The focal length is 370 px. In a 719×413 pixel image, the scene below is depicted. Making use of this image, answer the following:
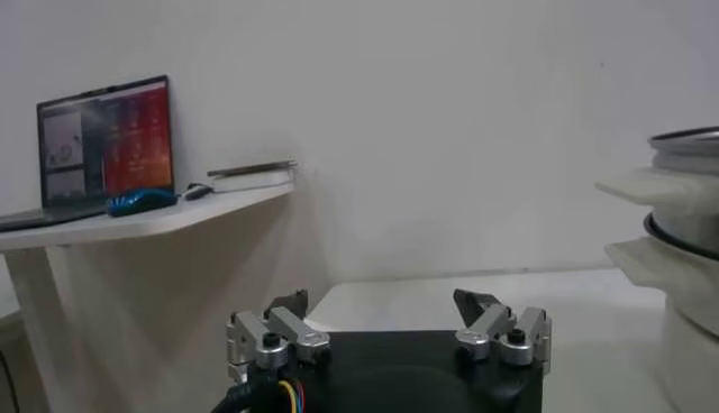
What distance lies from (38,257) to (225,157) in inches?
16.35

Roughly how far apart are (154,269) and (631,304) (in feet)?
2.981

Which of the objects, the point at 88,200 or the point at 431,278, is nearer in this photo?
the point at 431,278

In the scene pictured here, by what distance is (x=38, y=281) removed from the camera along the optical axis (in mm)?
730

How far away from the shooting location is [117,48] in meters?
0.775

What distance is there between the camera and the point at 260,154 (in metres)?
0.733

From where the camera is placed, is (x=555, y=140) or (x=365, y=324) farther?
(x=555, y=140)

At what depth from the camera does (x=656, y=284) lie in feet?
0.820

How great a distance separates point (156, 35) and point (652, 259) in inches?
34.93

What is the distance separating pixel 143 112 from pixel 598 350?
88.4cm

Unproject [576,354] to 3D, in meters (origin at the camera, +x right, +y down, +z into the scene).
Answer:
(0.235, 0.158, 0.402)

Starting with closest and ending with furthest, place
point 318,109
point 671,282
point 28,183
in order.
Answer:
point 671,282, point 318,109, point 28,183

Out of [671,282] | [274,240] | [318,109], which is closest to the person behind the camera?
[671,282]

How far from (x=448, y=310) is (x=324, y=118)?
1.323 feet

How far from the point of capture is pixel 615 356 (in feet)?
1.271

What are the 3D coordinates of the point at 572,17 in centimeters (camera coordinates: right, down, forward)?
(32.6, -30.0, 57.0)

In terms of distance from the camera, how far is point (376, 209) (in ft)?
2.278

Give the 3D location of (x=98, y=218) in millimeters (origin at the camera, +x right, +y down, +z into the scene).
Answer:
(-378, 12, 522)

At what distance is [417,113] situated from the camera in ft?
2.128

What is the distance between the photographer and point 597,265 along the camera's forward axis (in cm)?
61.7

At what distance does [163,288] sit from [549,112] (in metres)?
0.873

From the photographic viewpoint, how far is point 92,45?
78.9 centimetres

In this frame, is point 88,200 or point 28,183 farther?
point 28,183
